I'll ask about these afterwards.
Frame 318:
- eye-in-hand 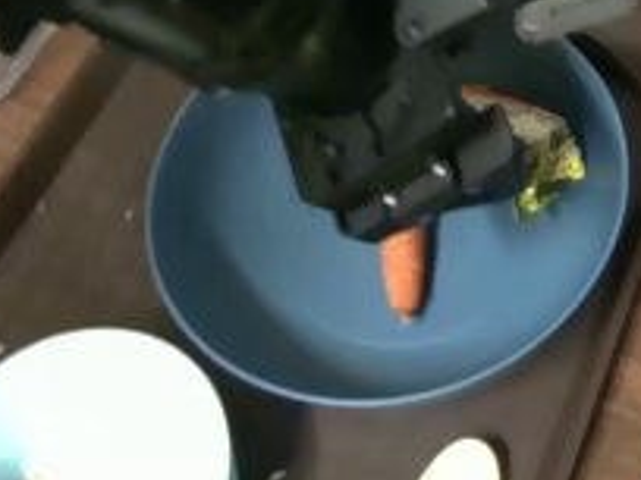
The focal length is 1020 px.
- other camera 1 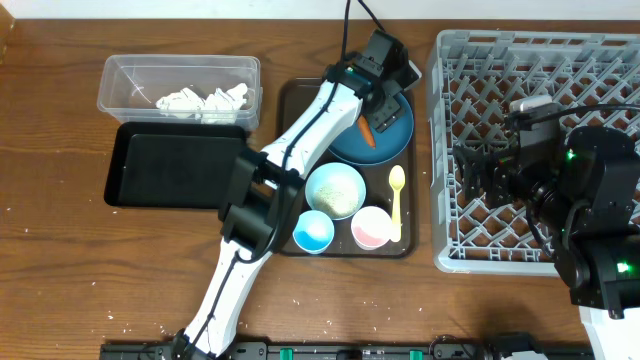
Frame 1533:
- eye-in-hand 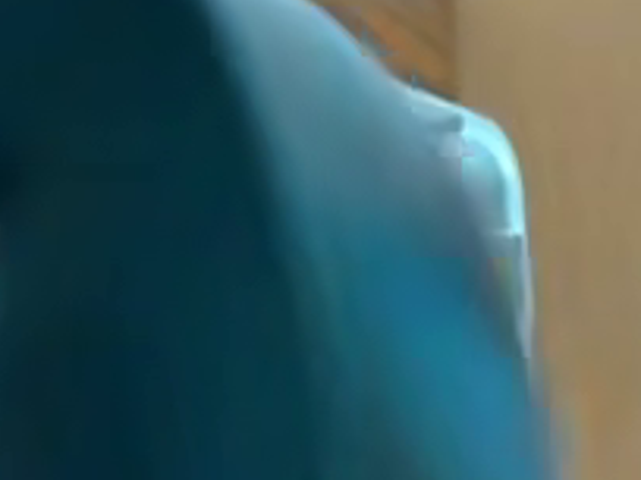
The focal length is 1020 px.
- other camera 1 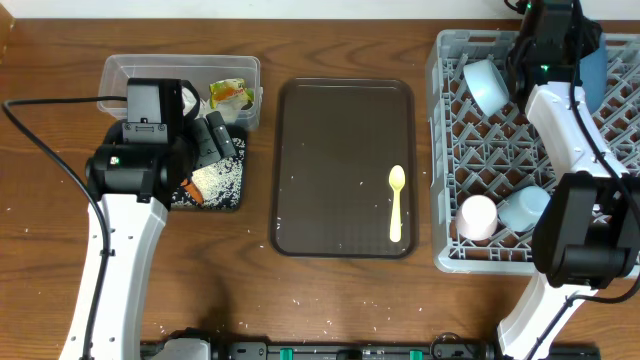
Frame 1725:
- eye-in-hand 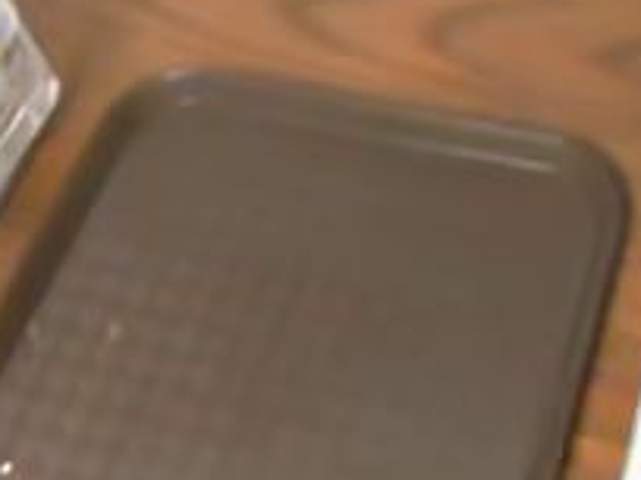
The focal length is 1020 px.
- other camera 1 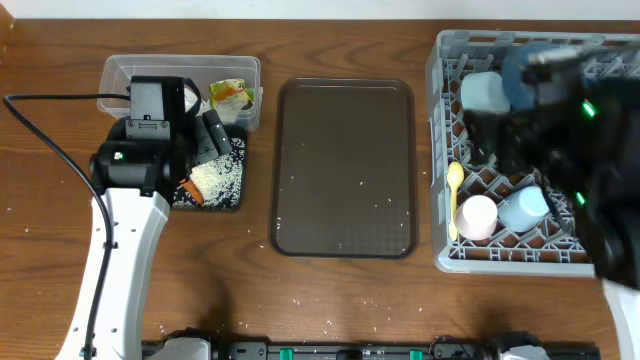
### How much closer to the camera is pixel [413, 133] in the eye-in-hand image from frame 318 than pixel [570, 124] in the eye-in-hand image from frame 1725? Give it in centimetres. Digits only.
23.0

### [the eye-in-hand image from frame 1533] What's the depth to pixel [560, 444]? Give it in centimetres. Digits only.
51.2

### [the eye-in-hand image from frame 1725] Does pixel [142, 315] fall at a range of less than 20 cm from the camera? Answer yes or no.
no

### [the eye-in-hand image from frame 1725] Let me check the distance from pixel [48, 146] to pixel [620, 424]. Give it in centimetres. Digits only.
36.3

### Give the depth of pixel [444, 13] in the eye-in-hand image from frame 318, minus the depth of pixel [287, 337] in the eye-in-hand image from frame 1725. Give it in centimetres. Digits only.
-21.7

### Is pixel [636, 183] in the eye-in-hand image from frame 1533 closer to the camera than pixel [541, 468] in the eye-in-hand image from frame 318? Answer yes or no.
no

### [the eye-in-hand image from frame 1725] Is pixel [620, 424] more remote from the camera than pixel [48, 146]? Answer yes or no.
no

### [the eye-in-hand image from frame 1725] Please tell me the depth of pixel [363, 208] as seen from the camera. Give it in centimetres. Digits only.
55.8

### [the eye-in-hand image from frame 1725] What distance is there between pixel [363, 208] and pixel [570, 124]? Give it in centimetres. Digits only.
12.3

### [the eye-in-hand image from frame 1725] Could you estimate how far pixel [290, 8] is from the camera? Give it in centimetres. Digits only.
64.2

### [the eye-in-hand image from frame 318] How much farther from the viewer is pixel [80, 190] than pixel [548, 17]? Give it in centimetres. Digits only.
21.4

